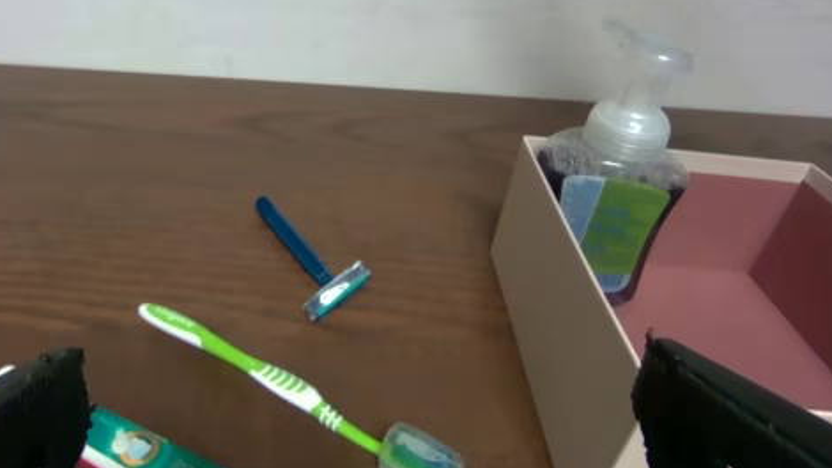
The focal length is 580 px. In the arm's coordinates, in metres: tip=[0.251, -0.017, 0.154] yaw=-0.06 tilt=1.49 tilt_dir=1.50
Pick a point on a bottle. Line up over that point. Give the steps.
Bottle: at (622, 187)
Where the gripper would land: below the picture
Gap right in the picture ≈ 0.155 m
Gap up in the picture ≈ 0.195 m
Picture right, in the arm's axes = (cos(yaw), sin(yaw)) = (cos(-0.06), sin(-0.06)) = (0.998, -0.060)
Picture up, in the arm's axes = (-sin(yaw), cos(yaw)) = (0.060, 0.998)
Move = gap right * picture right + gap up * picture up = 0.155 * (0.998, -0.060) + 0.195 * (0.060, 0.998) = (0.166, 0.185) m
New position = tip + move = (0.251, -0.017) + (0.166, 0.185) = (0.417, 0.168) m
Distance to move = sqrt(0.166^2 + 0.185^2) = 0.249 m
Lined up already (within 0.02 m)? 0.249 >= 0.02, so no
